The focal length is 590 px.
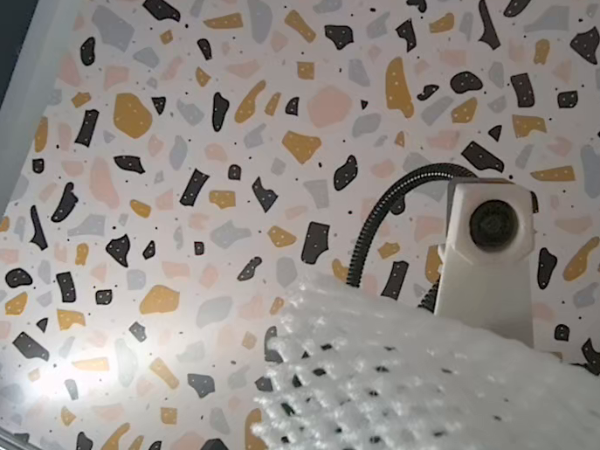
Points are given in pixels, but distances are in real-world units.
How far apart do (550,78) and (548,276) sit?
24.4cm

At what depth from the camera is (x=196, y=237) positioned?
0.894m

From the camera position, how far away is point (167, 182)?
911 mm

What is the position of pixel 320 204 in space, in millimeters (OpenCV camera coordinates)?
(35, -26, 835)

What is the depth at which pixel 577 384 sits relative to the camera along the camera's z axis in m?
0.126

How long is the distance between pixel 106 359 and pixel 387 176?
0.478 meters

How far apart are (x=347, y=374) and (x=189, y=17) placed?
84.3 centimetres

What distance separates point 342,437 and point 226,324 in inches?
30.24

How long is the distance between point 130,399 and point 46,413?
129 mm

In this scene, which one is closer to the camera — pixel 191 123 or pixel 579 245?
pixel 579 245

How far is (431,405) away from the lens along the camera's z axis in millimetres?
119

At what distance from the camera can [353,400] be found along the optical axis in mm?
124

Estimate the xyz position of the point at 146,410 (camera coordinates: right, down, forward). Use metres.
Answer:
(-0.209, 0.250, 0.908)

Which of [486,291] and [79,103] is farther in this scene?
[79,103]

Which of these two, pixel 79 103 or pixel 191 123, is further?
pixel 79 103

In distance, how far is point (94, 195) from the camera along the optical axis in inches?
37.30

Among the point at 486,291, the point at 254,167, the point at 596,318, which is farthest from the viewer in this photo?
the point at 254,167

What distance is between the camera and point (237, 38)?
0.875 metres

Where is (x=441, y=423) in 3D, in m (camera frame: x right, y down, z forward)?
(0.029, 0.038, 0.115)

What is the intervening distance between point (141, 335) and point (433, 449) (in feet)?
2.779

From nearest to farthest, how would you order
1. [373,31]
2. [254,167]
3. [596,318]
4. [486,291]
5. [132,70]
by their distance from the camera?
[486,291] < [596,318] < [373,31] < [254,167] < [132,70]

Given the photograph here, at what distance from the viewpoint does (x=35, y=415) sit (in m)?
0.958

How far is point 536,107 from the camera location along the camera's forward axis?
734mm
